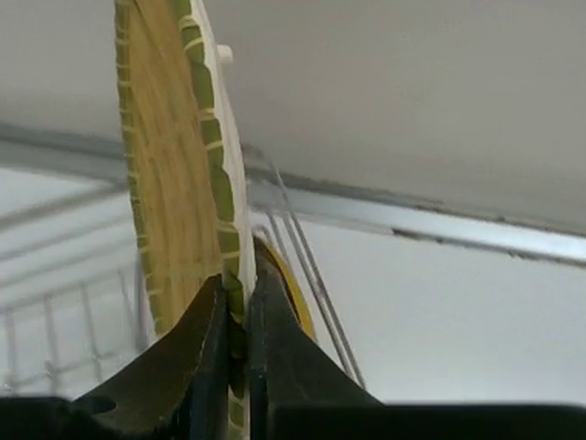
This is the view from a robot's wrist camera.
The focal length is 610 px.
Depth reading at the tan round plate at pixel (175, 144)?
19.3 centimetres
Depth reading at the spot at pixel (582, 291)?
46.8 centimetres
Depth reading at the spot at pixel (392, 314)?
46.5 centimetres
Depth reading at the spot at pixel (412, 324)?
46.0 centimetres
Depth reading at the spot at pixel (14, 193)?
53.8 centimetres
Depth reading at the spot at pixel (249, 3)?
39.3 centimetres
